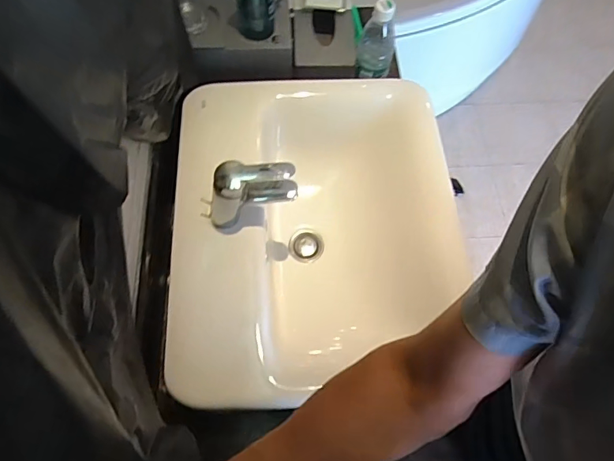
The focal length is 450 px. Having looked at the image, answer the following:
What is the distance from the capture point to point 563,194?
25.3 cm

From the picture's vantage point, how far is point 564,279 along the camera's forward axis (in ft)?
0.84

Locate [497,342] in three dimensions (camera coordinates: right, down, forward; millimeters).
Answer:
(125, 74, 298)

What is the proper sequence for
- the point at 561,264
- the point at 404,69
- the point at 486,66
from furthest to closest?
the point at 486,66 > the point at 404,69 > the point at 561,264

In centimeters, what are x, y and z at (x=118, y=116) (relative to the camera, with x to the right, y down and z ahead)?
(-14.8, -8.9, 35.0)

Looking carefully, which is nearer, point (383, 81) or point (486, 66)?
point (383, 81)

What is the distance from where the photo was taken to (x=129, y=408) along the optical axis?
38.3 centimetres

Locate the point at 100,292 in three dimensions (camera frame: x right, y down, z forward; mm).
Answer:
(-181, 54, 390)

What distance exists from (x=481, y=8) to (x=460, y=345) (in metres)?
1.28

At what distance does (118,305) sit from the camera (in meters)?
0.42

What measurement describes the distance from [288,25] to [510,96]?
1.28 m

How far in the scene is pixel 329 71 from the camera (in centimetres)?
83.2

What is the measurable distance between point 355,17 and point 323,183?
377mm

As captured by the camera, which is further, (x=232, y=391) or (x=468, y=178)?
(x=468, y=178)

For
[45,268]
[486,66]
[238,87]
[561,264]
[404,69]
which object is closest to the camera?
[561,264]

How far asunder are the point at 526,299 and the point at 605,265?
54mm

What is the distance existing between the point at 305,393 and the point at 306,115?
0.47 m

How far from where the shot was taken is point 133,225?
25.81 inches

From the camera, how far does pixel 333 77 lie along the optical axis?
82.1cm

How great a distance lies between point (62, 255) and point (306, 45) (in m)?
0.72

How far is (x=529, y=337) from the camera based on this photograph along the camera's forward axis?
280 millimetres

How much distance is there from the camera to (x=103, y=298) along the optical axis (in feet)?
1.29

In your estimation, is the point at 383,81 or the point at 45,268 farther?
the point at 383,81
